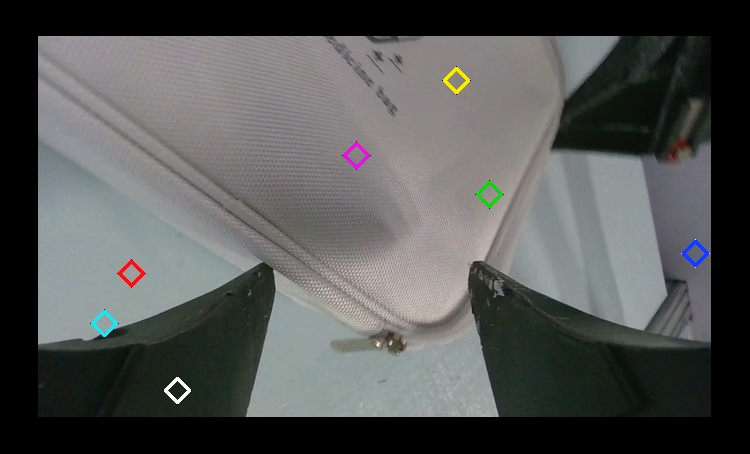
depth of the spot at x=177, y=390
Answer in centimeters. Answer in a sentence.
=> By my estimate, the spot at x=177, y=390 is 7.4 centimetres from the camera.
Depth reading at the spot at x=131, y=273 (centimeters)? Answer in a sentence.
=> The range from the camera to the spot at x=131, y=273 is 17.7 centimetres.
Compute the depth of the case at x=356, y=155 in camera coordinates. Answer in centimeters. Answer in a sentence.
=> In this image, the depth of the case at x=356, y=155 is roughly 15.1 centimetres.
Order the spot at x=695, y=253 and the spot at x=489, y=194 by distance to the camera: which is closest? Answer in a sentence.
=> Looking at the spot at x=695, y=253 and the spot at x=489, y=194, what sits nearer the lens is the spot at x=489, y=194.
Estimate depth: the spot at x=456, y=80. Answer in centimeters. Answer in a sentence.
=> From where the picture was taken, the spot at x=456, y=80 is about 18.7 centimetres away.
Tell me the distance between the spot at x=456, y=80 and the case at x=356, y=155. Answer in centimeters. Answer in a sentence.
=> Measured in 3D, the distance from the spot at x=456, y=80 to the case at x=356, y=155 is 8.1 centimetres.
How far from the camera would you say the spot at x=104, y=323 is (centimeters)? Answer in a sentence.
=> The distance from the camera to the spot at x=104, y=323 is 17.1 centimetres.
